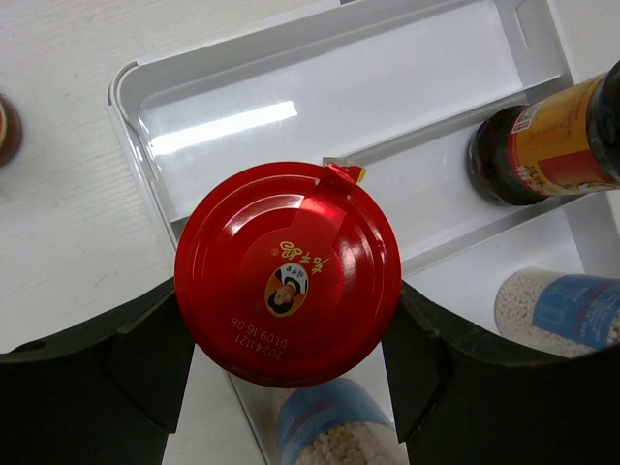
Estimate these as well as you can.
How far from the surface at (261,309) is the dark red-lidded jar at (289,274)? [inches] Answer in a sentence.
Measured point to point, the dark red-lidded jar at (289,274) and the surface at (261,309) are 0.5 inches apart.
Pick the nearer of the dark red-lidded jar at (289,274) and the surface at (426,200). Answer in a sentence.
For the dark red-lidded jar at (289,274) versus the surface at (426,200), closer to the camera is the dark red-lidded jar at (289,274).
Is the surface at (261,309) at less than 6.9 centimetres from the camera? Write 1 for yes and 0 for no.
0
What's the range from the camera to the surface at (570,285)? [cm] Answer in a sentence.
The surface at (570,285) appears at a camera distance of 21.9 centimetres.
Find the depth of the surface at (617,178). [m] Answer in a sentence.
The camera sees the surface at (617,178) at a depth of 0.170 metres.
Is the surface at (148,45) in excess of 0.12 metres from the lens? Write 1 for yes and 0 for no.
1
